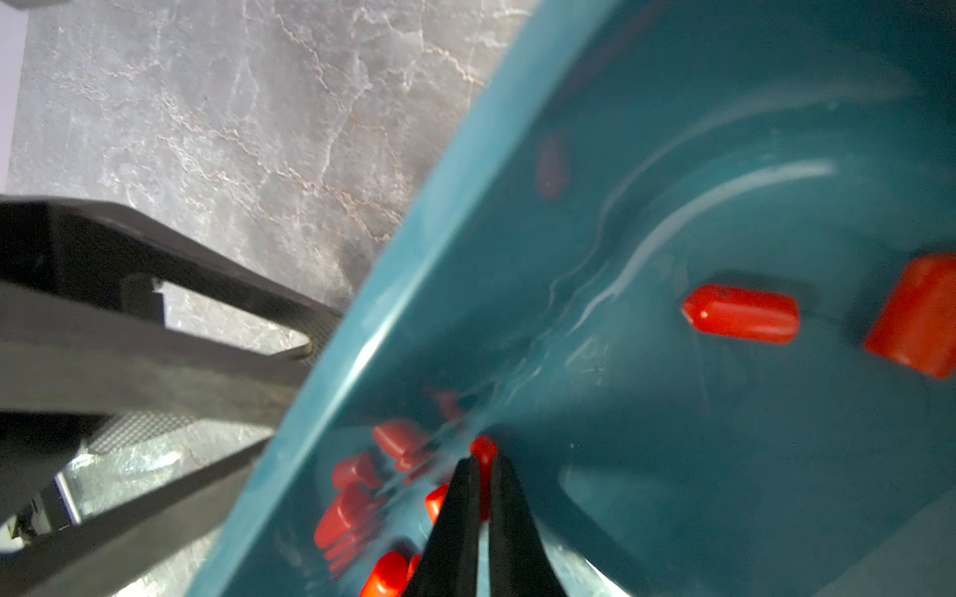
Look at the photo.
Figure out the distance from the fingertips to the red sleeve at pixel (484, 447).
Around 0.4 inches, I'd say.
